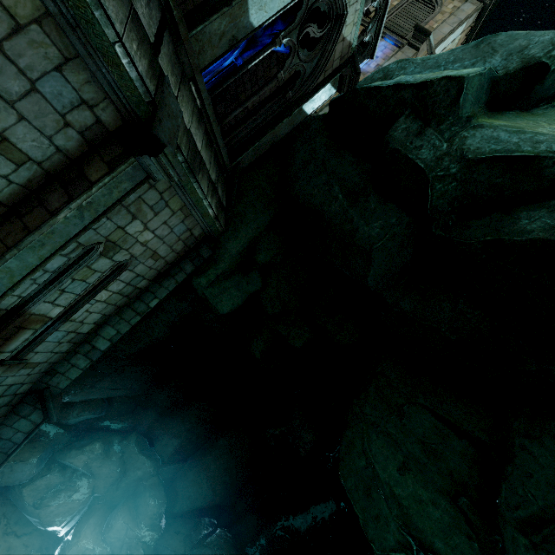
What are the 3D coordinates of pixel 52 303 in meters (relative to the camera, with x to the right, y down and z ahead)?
(-4.45, 0.52, 5.49)

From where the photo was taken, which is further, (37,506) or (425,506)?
(37,506)

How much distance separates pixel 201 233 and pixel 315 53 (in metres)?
5.74

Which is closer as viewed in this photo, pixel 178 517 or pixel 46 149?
pixel 46 149

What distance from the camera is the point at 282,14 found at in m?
8.38

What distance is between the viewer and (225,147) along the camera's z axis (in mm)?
6812

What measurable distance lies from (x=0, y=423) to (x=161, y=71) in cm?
875

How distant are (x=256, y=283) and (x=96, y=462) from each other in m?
12.3

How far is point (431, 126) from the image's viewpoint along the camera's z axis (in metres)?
4.96

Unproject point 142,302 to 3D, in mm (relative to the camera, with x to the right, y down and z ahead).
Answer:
(-3671, 673, 7555)

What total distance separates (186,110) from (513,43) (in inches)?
236

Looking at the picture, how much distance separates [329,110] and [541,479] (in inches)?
337

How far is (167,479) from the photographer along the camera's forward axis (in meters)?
14.7

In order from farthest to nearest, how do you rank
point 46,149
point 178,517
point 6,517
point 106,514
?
1. point 178,517
2. point 106,514
3. point 6,517
4. point 46,149

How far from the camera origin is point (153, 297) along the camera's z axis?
765cm

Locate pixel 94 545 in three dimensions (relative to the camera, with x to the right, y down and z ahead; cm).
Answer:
(-792, 1165, 1205)

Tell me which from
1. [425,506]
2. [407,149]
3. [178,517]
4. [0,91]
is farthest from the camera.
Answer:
[178,517]

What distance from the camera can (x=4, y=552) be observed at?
10625mm

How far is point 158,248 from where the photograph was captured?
6730mm

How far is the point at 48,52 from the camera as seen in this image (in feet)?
9.73

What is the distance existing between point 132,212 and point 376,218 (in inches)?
188

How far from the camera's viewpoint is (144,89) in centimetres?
372

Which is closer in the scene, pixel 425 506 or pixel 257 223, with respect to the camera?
pixel 425 506
